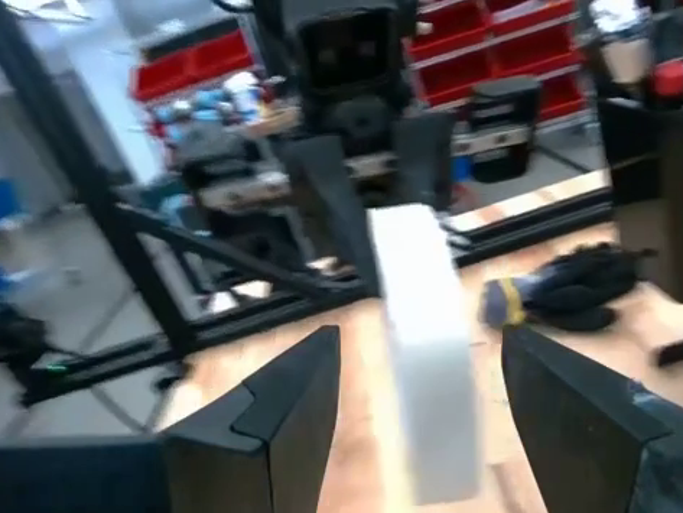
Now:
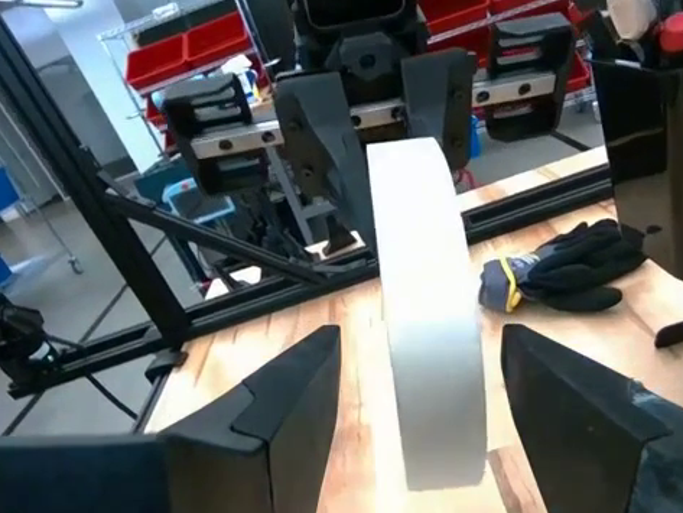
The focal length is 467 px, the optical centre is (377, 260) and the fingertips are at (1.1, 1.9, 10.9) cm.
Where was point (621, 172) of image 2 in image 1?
[620, 199]
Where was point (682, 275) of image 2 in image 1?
[678, 296]
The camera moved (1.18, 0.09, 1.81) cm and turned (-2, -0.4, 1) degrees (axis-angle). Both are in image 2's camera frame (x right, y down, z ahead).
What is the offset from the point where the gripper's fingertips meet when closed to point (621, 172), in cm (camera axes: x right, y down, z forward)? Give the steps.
Same point in image 1: (620, 199)
Lens distortion: small
With the camera's turn undone = (620, 199) rotated by (2, 0.4, -1) degrees = (624, 178)
Disparity in y = 178 - 172 = 6 px, too small to triangulate
Depth by eye ~ 30.1 cm
Right of the camera ~ 15.9 cm
Down from the camera ~ -5.7 cm
Offset = (right, down, depth) - fingertips = (15.9, -5.7, 30.1) - (1.1, 1.9, 10.9) = (14.8, -7.6, 19.2) cm
Would closing now pinch that exact spot? no
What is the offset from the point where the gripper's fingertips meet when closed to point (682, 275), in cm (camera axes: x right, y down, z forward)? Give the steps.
Same point in image 1: (678, 296)
Lens distortion: small
With the camera's turn undone = (678, 296) rotated by (2, 0.4, -1) degrees = (683, 274)
Disparity in x = 683 - 682 = 1 px, too small to triangulate
Depth by eye ~ 28.2 cm
Right of the camera ~ 18.6 cm
Down from the camera ~ 0.9 cm
Offset = (right, down, depth) - fingertips = (18.6, 0.9, 28.2) - (1.1, 1.9, 10.9) = (17.5, -1.0, 17.3) cm
Would closing now pinch that exact spot? no
